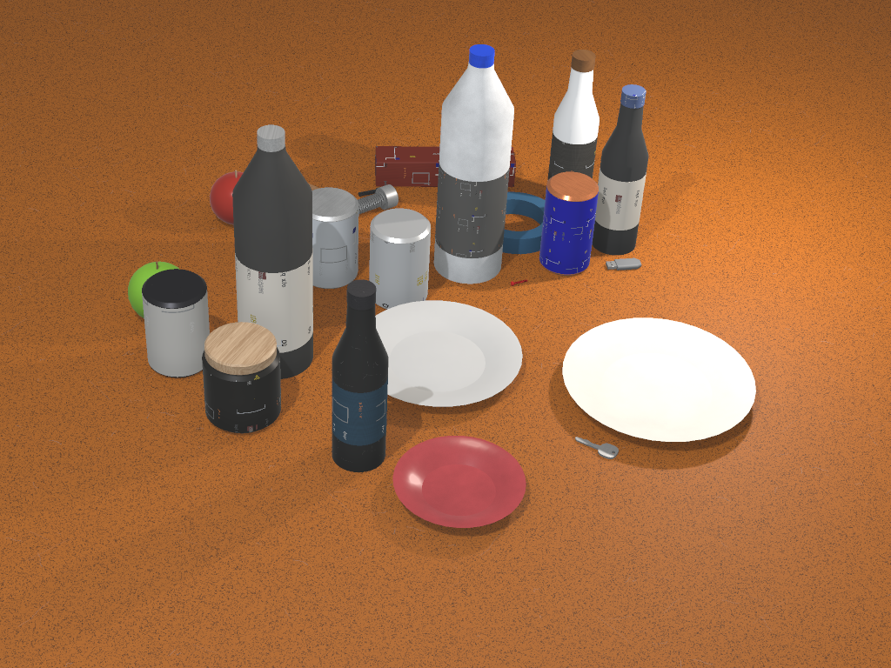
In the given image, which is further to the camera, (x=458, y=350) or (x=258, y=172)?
(x=458, y=350)

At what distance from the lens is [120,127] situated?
2.296 meters

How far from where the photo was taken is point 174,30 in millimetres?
2535

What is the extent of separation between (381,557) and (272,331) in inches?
12.61

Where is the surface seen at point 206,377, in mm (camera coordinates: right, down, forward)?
(-264, 48, 1760)

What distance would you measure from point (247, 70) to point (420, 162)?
41.1 centimetres

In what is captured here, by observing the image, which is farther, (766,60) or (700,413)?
(766,60)

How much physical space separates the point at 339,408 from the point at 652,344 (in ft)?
1.447

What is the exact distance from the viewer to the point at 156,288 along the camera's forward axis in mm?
1817

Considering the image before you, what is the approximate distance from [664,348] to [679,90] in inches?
25.82

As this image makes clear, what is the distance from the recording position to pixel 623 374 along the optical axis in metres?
1.902

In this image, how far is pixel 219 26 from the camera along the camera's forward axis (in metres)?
2.551

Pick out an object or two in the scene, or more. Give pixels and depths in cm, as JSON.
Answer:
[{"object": "bottle", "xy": [359, 385], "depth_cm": 167.6}]

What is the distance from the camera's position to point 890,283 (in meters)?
2.082

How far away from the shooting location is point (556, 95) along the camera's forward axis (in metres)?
2.428

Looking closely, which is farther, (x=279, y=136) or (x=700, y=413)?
(x=700, y=413)

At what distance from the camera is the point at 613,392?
1.875 meters

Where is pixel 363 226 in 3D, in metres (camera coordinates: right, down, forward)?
(-0.110, -0.144, 2.128)
